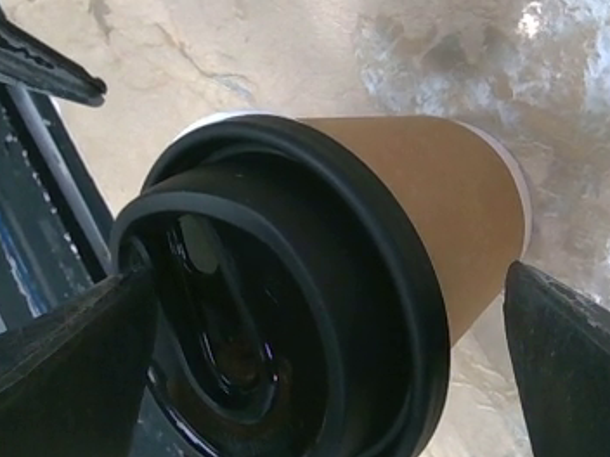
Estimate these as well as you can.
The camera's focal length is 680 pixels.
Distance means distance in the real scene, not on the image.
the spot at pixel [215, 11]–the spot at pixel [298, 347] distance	185 mm
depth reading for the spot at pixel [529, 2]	194 mm
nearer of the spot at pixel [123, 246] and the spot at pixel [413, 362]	the spot at pixel [413, 362]
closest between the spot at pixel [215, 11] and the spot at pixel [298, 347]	the spot at pixel [298, 347]
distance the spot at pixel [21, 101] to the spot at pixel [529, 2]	304 mm
